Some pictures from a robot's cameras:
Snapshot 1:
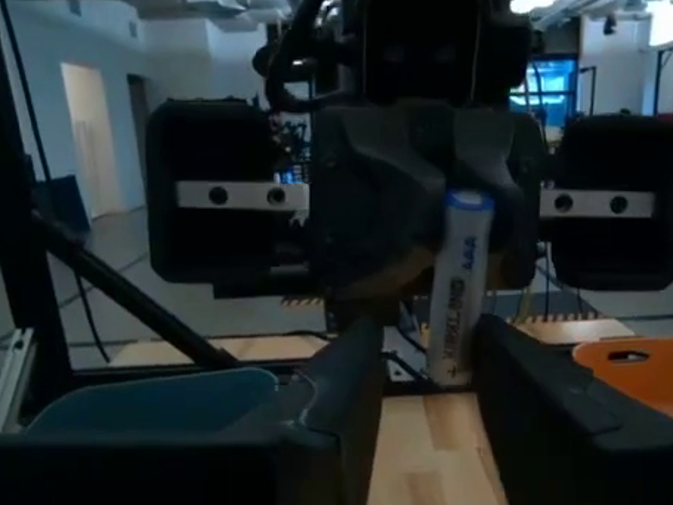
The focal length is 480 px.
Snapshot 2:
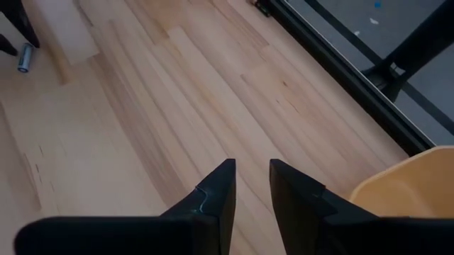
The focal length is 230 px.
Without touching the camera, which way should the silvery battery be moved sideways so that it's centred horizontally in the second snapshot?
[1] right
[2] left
[1] right

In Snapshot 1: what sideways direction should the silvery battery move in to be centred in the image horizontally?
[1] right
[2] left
[2] left

